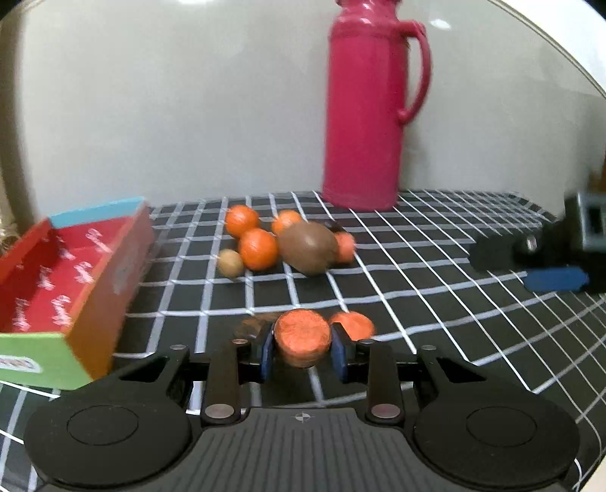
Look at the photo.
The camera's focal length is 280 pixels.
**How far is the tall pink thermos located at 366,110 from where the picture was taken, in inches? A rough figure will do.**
about 14 in

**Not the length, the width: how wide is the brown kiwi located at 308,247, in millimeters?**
about 55 mm

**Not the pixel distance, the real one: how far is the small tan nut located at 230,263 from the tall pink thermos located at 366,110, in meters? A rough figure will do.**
about 0.29 m

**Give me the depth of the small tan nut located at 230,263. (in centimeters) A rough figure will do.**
about 26 cm

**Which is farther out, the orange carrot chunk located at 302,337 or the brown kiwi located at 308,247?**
the brown kiwi

